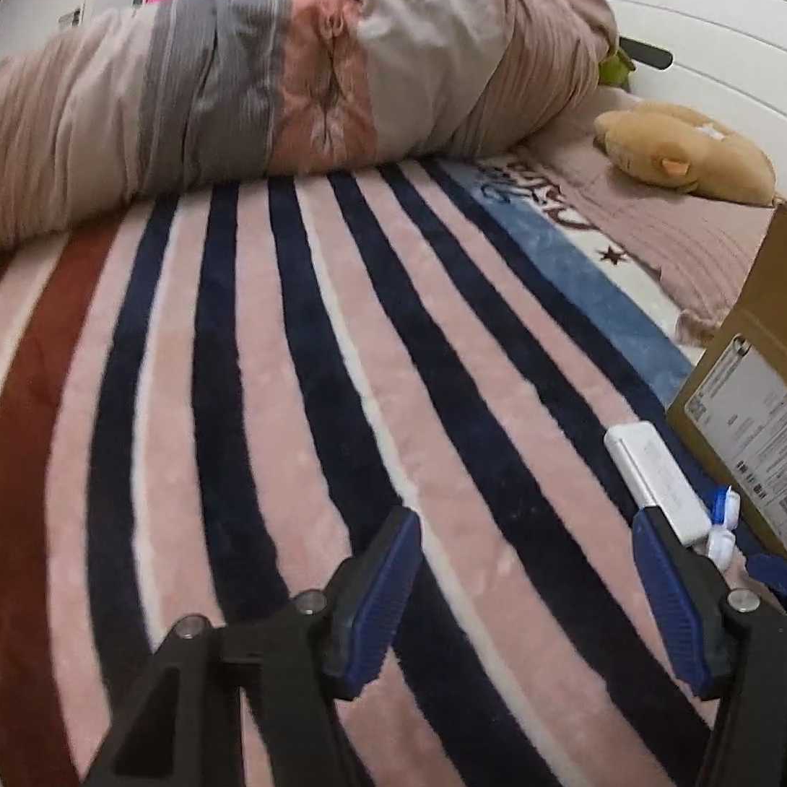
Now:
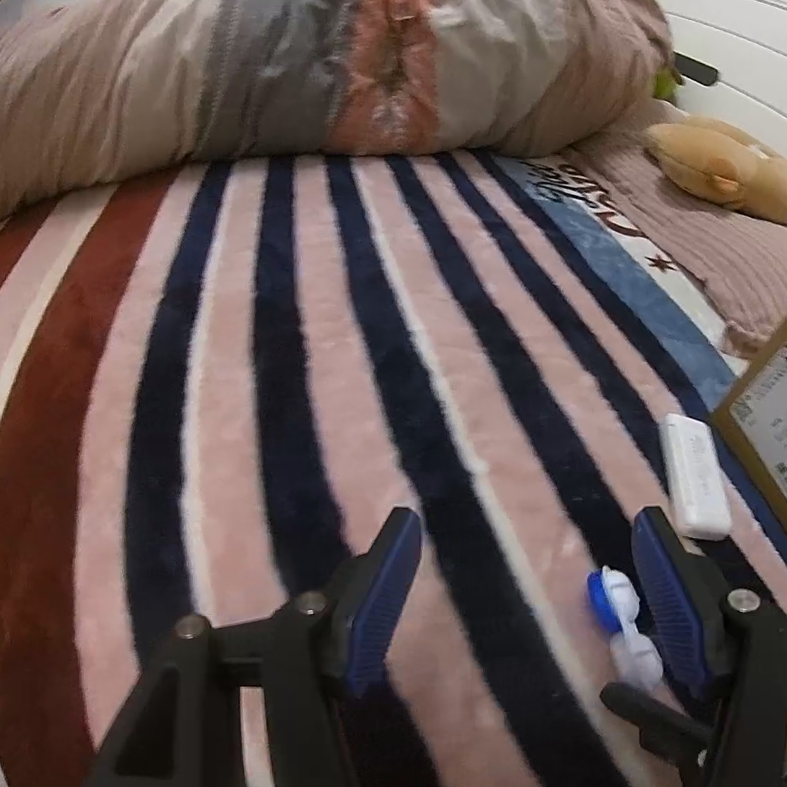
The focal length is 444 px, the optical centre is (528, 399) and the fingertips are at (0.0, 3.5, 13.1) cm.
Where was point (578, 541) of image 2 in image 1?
[514, 560]
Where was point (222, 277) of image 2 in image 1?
[167, 317]
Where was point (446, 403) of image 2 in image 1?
[377, 427]
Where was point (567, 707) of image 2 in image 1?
[508, 728]
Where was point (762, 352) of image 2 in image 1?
[714, 345]
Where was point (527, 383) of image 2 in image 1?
[462, 399]
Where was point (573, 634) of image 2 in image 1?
[509, 656]
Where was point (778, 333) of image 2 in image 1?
[726, 326]
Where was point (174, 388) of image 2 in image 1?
[124, 434]
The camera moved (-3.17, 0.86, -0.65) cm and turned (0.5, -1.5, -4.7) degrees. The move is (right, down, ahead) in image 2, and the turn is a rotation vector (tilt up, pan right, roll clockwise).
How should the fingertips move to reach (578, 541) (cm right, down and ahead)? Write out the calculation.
In image 1: (514, 560)
Lens distortion: small
Corrected for the turn = (514, 560) rotated by (-0.5, 1.5, 4.7) degrees = (512, 563)
Parallax in x = 512 - 578 = -66 px
Pixels from centre = 512 - 528 = -16 px
Depth = (focal length * move right - pixels from centre * move ahead) / parallax = (444 * (-3.17) - (-16) * (-0.65)) / (-66) = (-1407.48 - 10.4) / (-66) = -1417.88 / (-66) = 21.5 cm
Right of the camera ≈ 2.5 cm
Down from the camera ≈ 7.2 cm
Offset = (right, down, depth) - fingertips = (2.5, 7.2, 21.5) - (0.0, 3.5, 13.1) = (2.5, 3.7, 8.4) cm
Between the fingers? no
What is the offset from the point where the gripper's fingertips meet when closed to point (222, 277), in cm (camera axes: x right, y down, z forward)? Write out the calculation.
In image 1: (167, 317)
Lens distortion: too large to triangulate
Depth ≈ 24.1 cm
Right of the camera ≈ -20.8 cm
Down from the camera ≈ -8.3 cm
Offset = (right, down, depth) - fingertips = (-20.8, -8.3, 24.1) - (0.0, 3.5, 13.1) = (-20.8, -11.8, 11.0) cm
Between the fingers? no
